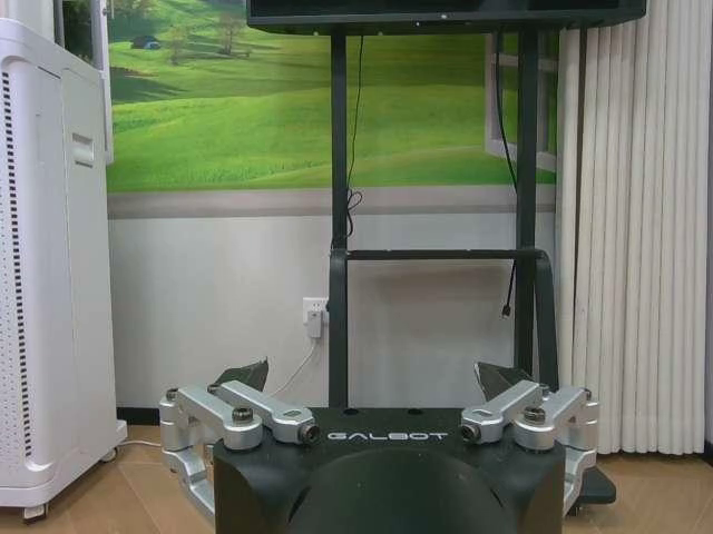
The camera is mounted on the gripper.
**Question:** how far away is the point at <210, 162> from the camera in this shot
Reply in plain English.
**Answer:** Its depth is about 135.2cm.

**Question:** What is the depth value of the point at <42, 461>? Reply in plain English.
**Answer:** Around 92.3cm.

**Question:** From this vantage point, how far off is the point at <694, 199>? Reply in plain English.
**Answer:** About 111.8cm.

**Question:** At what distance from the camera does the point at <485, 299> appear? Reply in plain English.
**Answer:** 132.5cm.

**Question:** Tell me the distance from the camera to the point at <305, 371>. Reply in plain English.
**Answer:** Close to 138.6cm.

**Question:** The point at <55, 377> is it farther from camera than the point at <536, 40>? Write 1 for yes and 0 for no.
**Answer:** 0

